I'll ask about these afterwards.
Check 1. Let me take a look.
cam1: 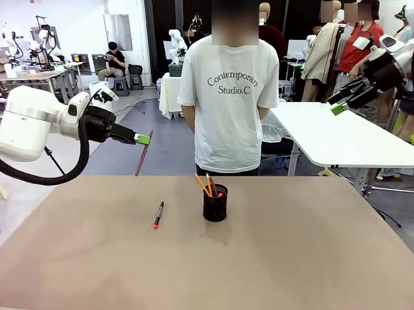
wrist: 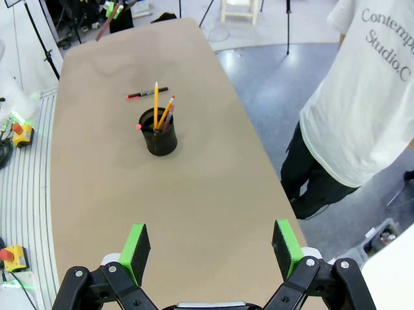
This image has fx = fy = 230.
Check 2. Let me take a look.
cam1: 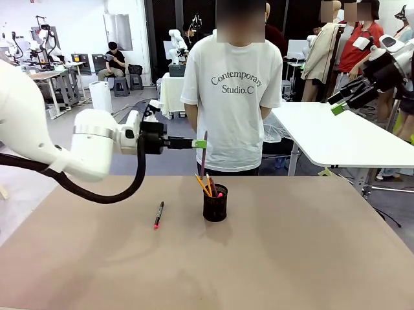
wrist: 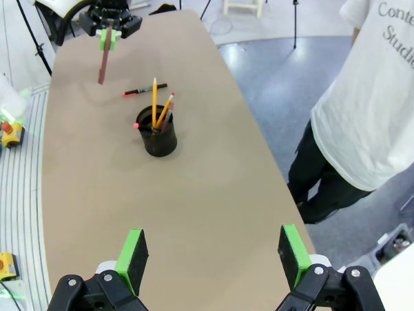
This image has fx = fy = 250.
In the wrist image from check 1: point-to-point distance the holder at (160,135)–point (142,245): 42 cm
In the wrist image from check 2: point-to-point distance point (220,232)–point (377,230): 148 cm
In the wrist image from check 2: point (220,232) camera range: 51 cm
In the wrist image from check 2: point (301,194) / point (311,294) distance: 113 cm
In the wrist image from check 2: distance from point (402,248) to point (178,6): 325 cm
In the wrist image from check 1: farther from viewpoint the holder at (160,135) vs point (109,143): point (109,143)
